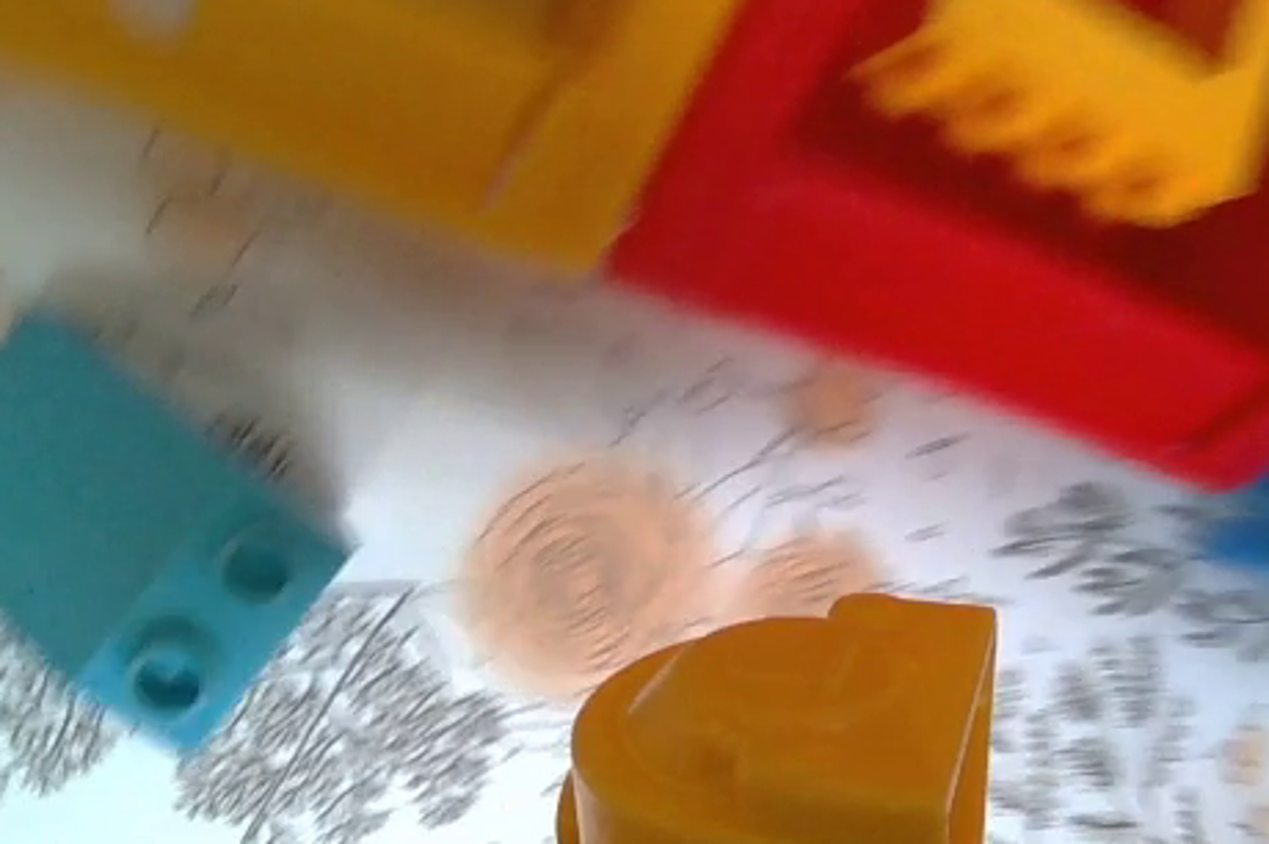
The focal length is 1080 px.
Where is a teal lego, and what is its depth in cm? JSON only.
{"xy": [131, 547], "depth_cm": 12.8}
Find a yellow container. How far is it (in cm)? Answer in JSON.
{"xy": [473, 59], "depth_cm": 11.9}
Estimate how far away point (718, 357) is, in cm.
18.4
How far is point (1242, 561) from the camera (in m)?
0.194
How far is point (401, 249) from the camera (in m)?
0.162
